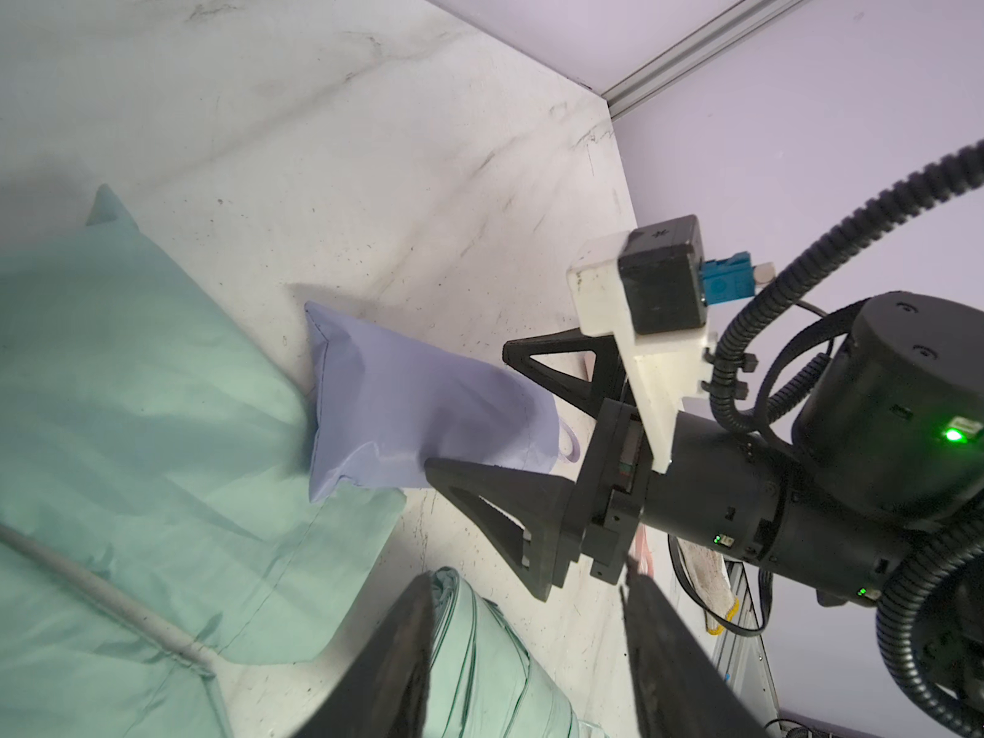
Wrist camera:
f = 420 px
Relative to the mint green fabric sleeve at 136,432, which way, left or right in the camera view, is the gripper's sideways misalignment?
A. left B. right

B.

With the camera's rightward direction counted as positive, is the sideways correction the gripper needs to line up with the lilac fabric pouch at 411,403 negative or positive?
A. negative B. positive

A.

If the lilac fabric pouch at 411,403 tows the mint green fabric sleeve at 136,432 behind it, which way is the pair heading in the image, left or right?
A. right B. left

A.

